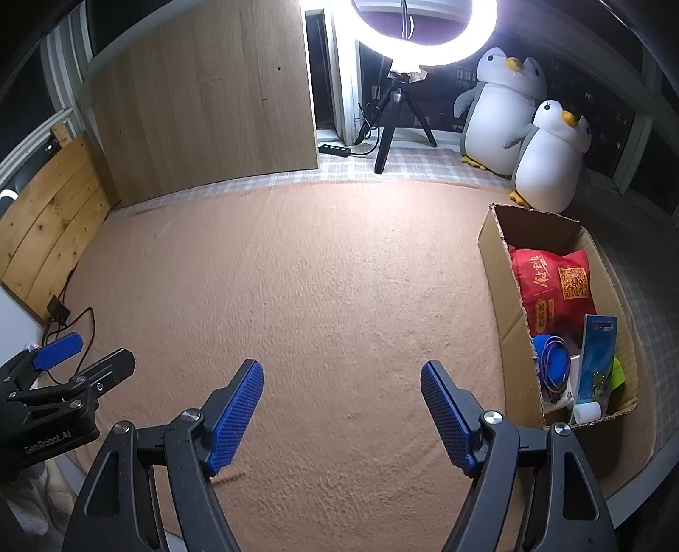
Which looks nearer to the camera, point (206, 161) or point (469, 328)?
point (469, 328)

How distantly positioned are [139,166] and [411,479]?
0.760 m

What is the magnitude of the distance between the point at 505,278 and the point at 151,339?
1.412 feet

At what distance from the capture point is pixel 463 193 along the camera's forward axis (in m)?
0.386

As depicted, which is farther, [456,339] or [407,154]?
[407,154]

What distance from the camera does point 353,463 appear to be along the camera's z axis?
192 mm

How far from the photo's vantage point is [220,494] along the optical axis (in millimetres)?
174

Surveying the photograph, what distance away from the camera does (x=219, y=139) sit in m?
0.410

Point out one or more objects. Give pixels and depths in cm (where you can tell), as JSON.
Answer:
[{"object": "blue-green flat packet", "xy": [596, 361]}, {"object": "small white roll", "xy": [588, 410]}, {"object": "tan blanket", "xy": [318, 276], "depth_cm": 30.9}, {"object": "red snack bag", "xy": [552, 289], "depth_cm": 19.7}, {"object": "cardboard box", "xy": [495, 272], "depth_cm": 25.9}]

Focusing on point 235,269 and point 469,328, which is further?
point 235,269

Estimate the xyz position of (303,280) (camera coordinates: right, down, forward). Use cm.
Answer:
(-4.5, -1.5, 30.8)

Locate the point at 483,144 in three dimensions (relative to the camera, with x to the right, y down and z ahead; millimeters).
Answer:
(277, -289, 390)

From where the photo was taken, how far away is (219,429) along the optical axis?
0.067 meters

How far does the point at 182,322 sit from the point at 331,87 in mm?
512

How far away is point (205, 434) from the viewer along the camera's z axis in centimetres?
6.4

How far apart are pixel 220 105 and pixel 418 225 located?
16.69 inches

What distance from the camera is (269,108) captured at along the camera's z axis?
0.370 m

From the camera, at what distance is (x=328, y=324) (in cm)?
27.3
